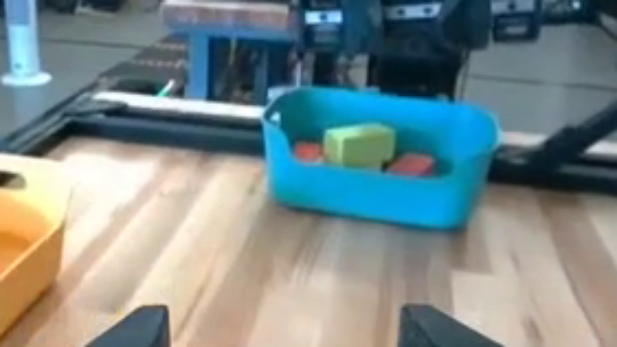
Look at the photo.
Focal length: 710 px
Width-wise, the teal tray comes in at 18.6 cm.
Seen from the camera, the teal tray lies at a depth of 68.7 cm.
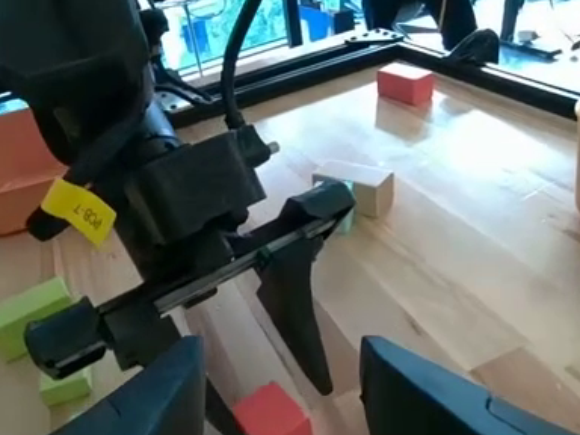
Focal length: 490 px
Width-wise, the red bar-shaped block near (405, 82) comes in at 4.1 cm.
Seen from the camera, the light green bar block near (29, 307) lies at a depth of 33.7 cm.
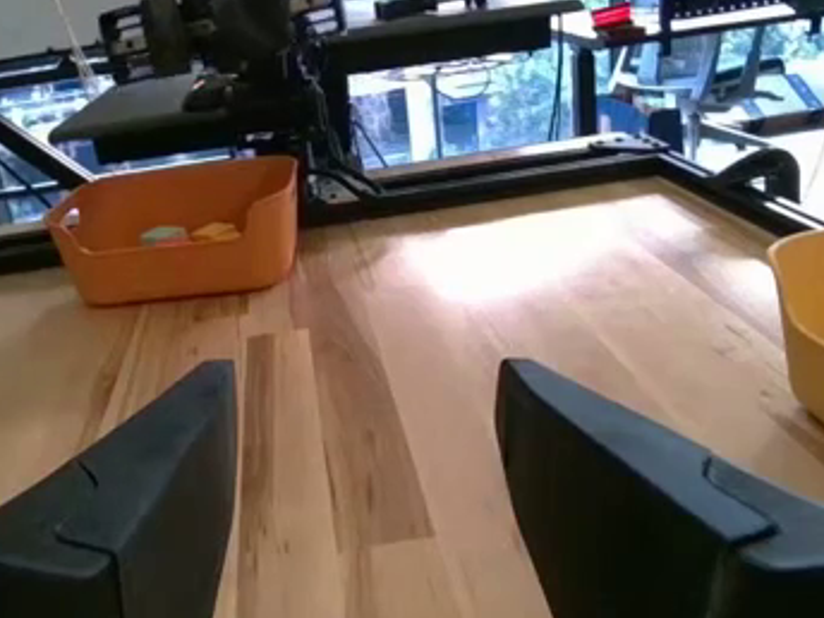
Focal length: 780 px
Width-wise, the orange tray near (228, 192) comes in at 19.0 cm.
Seen from the camera, the orange tray near (228, 192) lies at a depth of 71.9 cm.
